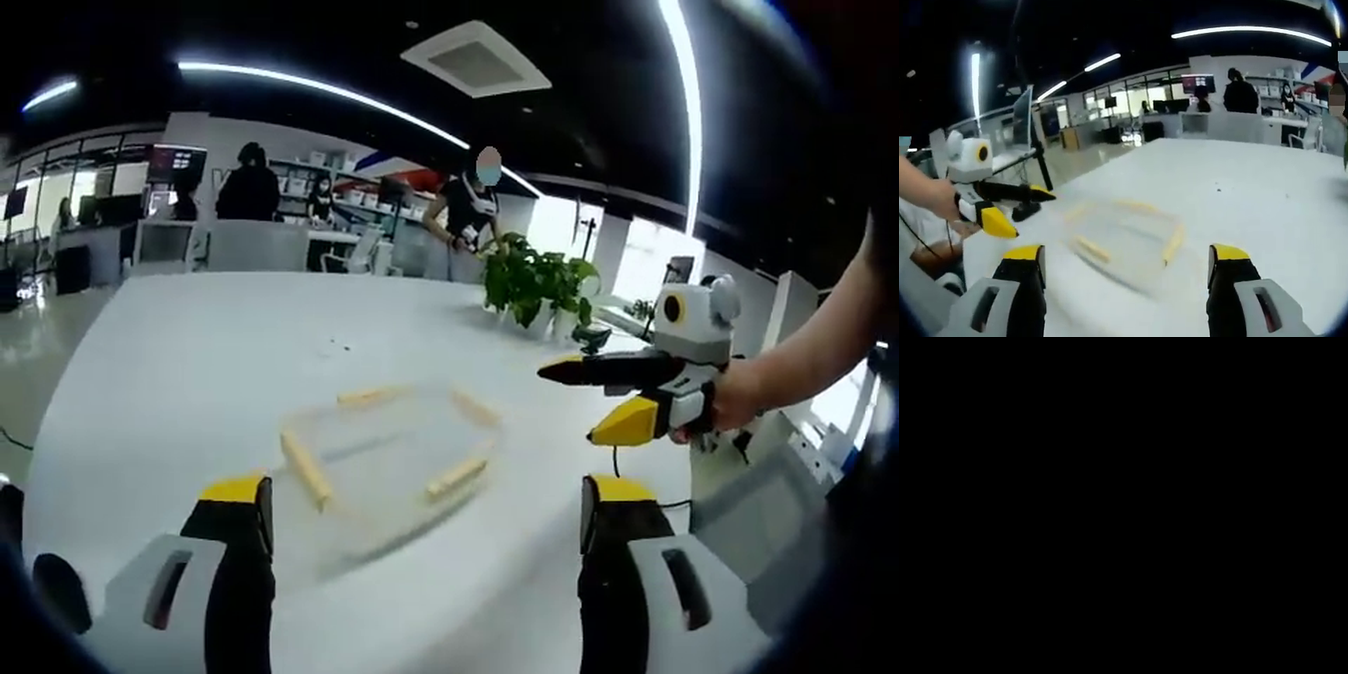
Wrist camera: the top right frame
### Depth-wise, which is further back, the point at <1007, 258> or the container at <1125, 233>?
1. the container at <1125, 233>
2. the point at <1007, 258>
1.

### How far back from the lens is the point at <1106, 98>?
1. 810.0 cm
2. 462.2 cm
2.

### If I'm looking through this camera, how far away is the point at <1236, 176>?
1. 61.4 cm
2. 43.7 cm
2.

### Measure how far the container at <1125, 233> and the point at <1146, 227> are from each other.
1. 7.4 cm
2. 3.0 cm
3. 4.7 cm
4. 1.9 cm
3.

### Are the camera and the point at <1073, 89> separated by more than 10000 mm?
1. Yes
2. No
2.

